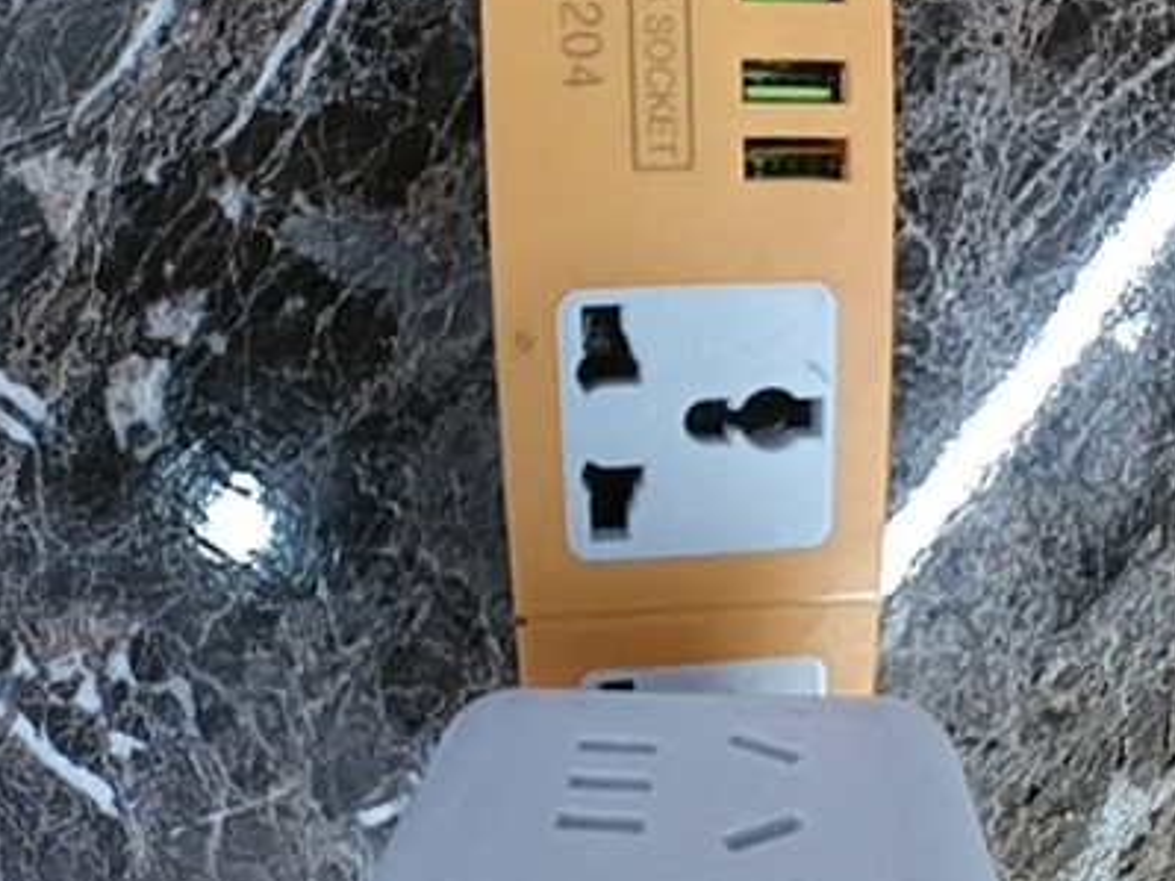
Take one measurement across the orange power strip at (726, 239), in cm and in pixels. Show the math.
True span: about 4.8 cm
Edges: (492, 244), (890, 237)
Apparent span = sqrt((890 - 492)^2 + (244 - 237)^2) = 398 px
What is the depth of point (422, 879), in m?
0.077
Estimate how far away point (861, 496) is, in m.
0.129
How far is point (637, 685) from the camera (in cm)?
13.4
